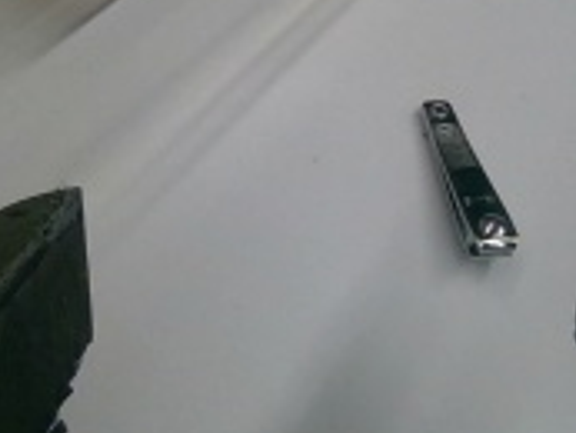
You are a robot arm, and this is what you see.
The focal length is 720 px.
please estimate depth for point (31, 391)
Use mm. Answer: About 79 millimeters.
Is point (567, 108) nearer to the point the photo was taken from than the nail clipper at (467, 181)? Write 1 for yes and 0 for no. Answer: 0
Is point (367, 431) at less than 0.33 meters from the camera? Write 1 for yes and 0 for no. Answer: 1
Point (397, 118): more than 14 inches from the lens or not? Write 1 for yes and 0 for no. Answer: 0
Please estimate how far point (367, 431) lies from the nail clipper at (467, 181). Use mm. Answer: About 73 millimeters.
